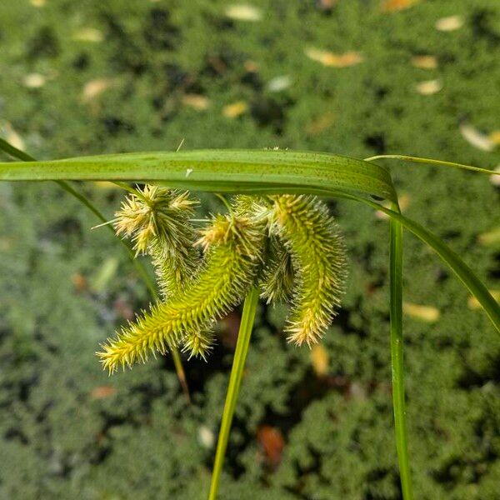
> When you look at this picture and think about how far things are from the camera, which would you say is nearer, the bristly green spikelet near 197,296 or the brown leaf fragment near 334,57?
the bristly green spikelet
> When you look at this picture and think about how far things are from the camera, which would you say is nearer, the flower spike cluster near 227,269 or the point at 455,235?
the flower spike cluster near 227,269
> When you look at this picture and think about how far things are from the camera, which would you say is nearer, the point at 194,267 or the point at 29,304?
the point at 194,267
> How far away does the point at 381,368 sit from the point where this was shot? Give it in inches. No need to be exact.
approximately 19 inches
